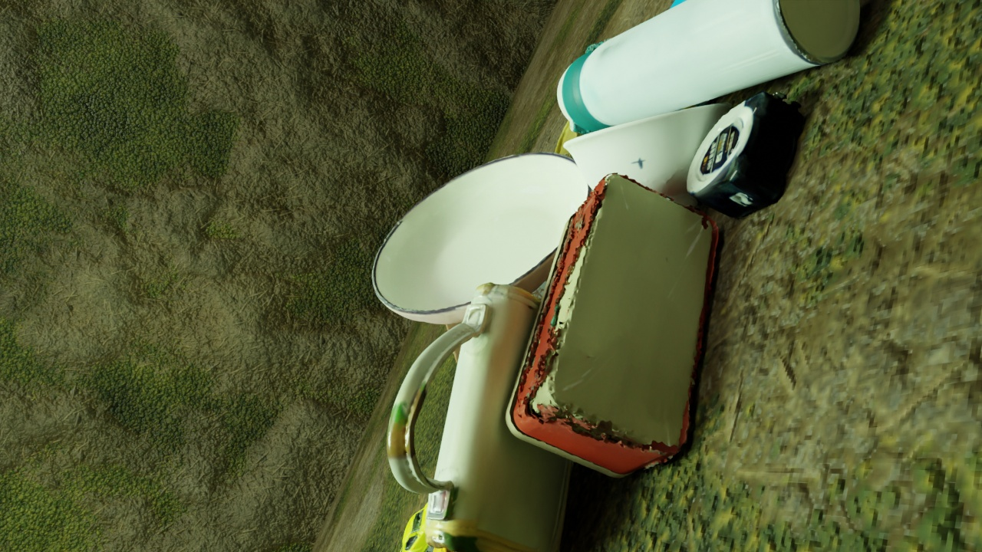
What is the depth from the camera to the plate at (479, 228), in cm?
56.8
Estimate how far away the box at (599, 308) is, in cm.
41.5
